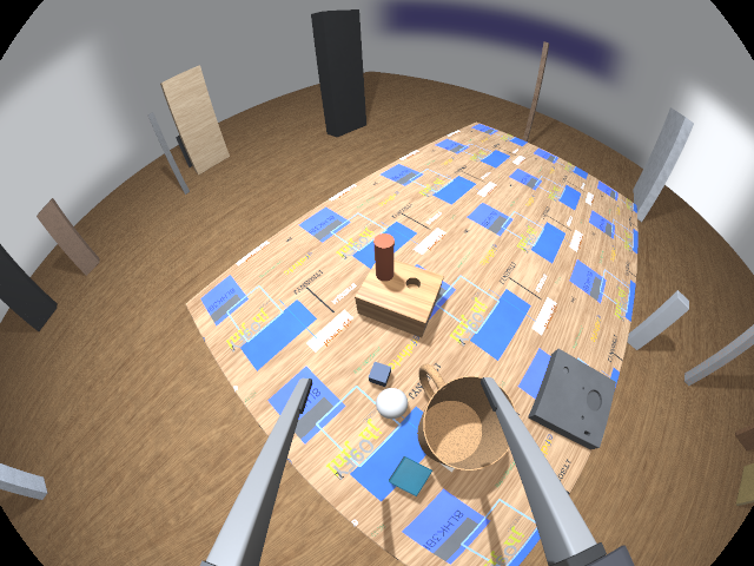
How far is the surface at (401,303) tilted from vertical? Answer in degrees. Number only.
90

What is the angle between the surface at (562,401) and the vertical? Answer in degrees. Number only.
90

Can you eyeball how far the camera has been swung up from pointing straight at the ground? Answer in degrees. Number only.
36

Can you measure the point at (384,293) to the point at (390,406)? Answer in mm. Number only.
155

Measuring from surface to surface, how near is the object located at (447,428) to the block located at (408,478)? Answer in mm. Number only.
11

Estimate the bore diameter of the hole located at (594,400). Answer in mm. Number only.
33

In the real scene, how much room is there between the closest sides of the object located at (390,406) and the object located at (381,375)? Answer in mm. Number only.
8

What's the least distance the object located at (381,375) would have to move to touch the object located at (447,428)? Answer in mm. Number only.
41

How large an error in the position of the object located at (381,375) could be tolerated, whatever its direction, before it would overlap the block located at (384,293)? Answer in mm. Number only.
65

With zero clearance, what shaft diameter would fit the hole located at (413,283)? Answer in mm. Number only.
21

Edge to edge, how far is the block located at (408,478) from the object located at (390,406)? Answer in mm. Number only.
49

